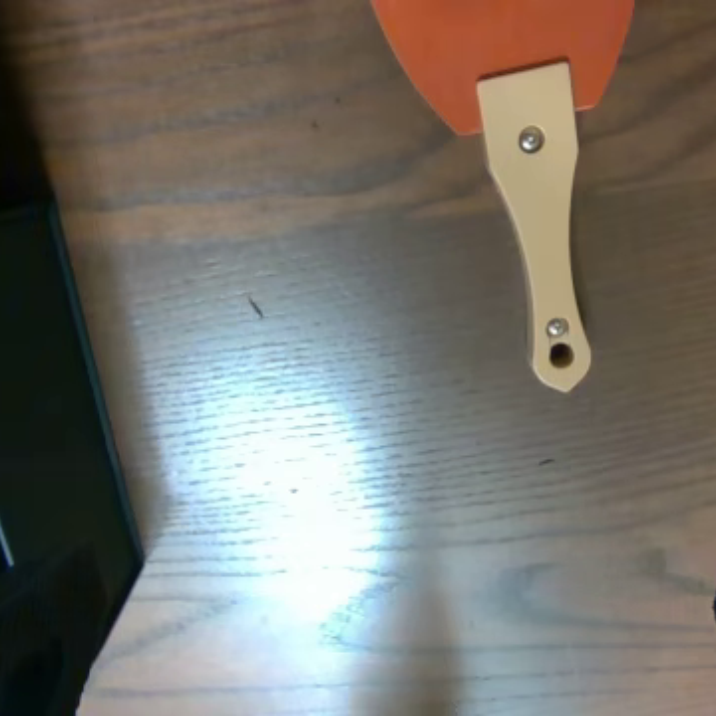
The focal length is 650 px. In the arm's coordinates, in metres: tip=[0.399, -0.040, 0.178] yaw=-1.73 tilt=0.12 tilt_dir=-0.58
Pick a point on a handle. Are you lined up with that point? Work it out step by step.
Handle: pixel (524, 98)
Spot straight below the gripper: (387, 295)
Offset right in the image ≈ 0.049 m
Offset up in the image ≈ 0.078 m
Image right, in the arm's axes = (cos(yaw), sin(yaw)) = (cos(-1.73), sin(-1.73)) = (-0.159, -0.987)
Image up, in the arm's axes = (-sin(yaw), cos(yaw)) = (0.987, -0.159)
Move = offset right · image right + offset up · image up = 0.049 · (-0.159, -0.987) + 0.078 · (0.987, -0.159) = (0.069, -0.061) m
Target = tip + move = (0.399, -0.040) + (0.069, -0.061) = (0.468, -0.101) m
Distance to move = √(0.069² + (-0.061)²) = 0.092 m
Lined up (within 0.02 m)? 0.092 ≥ 0.02, so no
